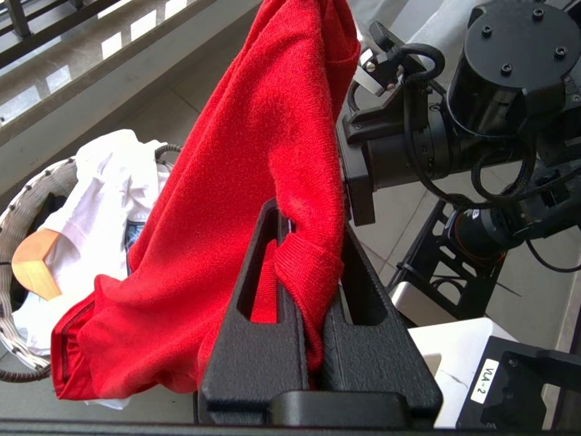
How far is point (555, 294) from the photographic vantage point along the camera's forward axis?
1.415 m

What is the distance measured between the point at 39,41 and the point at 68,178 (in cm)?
30.9

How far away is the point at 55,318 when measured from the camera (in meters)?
0.568

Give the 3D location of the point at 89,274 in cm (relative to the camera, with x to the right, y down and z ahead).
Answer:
(-32.7, 9.2, 62.0)

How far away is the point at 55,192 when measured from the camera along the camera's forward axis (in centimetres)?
68.2

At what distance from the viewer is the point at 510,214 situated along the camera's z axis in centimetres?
60.8

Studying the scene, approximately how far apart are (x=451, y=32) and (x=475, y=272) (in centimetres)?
43.4

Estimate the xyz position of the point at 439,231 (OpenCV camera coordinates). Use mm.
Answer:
(264, 23, 718)

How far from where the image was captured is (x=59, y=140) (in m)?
0.903

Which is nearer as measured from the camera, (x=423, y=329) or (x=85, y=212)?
(x=423, y=329)

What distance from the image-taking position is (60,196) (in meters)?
0.690

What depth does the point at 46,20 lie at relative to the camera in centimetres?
75.9

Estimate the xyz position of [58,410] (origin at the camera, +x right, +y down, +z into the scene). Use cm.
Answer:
(-50.0, 41.5, 80.9)

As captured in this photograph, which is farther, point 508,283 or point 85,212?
point 508,283

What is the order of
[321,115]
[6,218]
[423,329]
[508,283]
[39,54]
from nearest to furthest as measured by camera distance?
[321,115] → [423,329] → [6,218] → [39,54] → [508,283]

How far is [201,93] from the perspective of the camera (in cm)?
122.5

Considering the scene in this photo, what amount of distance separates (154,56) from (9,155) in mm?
430

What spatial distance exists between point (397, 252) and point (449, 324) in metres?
0.819

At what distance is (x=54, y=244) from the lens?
1.989ft

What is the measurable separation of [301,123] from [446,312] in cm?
60.9

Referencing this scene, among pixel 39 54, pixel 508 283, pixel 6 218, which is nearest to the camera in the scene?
pixel 6 218

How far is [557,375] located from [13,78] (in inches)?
37.92

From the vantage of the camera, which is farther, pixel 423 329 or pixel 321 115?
pixel 423 329
